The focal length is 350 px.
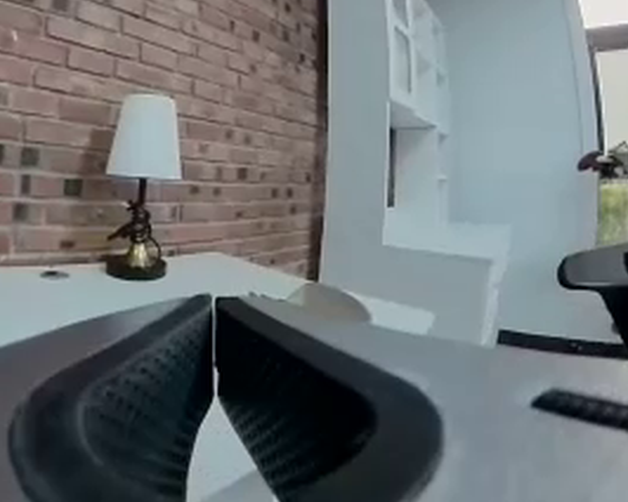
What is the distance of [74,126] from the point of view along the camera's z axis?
0.597 meters

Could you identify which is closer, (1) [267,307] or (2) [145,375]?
(2) [145,375]

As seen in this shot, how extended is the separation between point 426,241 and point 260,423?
4.282 feet

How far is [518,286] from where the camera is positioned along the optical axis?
2122mm

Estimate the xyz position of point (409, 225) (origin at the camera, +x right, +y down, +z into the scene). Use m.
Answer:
(0.422, -0.103, 1.649)

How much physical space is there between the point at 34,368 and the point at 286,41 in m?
1.314

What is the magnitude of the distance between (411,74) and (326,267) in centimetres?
82.7

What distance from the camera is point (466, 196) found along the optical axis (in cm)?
217.4

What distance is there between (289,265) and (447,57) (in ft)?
5.610

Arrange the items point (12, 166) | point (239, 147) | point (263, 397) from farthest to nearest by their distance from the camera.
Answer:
point (239, 147), point (12, 166), point (263, 397)

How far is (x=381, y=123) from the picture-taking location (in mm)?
1207

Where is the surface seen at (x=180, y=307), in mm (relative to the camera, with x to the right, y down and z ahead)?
(-38, 18, 105)

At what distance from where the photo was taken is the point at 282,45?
1115 mm

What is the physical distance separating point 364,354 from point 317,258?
56.58 inches

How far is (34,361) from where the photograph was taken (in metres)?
0.067

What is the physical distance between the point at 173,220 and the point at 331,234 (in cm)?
65.2

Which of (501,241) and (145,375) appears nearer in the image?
(145,375)

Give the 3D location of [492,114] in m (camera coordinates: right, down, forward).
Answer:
(1.095, -0.733, 2.032)

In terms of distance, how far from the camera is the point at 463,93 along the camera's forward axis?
207.6 centimetres

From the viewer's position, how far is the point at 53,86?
0.532 meters

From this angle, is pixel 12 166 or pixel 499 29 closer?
pixel 12 166

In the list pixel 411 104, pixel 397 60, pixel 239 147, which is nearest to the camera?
pixel 239 147

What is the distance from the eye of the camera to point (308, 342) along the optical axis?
9.2cm
